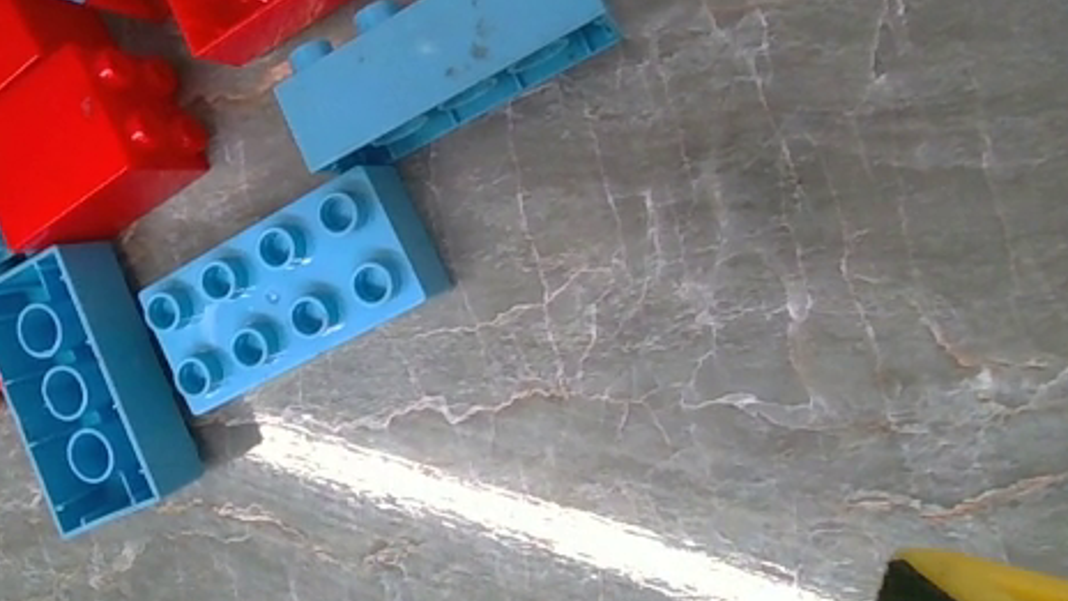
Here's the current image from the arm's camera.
<question>Calling sorted(objects, key=lambda o: o.y) on pixel coordinates with y pointing down, which is first, the upturned darker blue brick at pixel (90, 385) or the blue two-by-four lego at pixel (293, 282)?</question>
<answer>the blue two-by-four lego</answer>
<question>If a vertical crop line were drawn between the blue two-by-four lego at pixel (293, 282) and the upturned darker blue brick at pixel (90, 385), which side, left or right, should you keep to retain the upturned darker blue brick at pixel (90, 385)?</question>
<answer>left</answer>
<question>To look directly at the upturned darker blue brick at pixel (90, 385), should a person facing the camera head-on turn left or right?</question>
<answer>right</answer>
<question>After a horizontal flip of this frame, like a selfie preview, where would the blue two-by-four lego at pixel (293, 282) appear: right or left?</question>
<answer>right</answer>
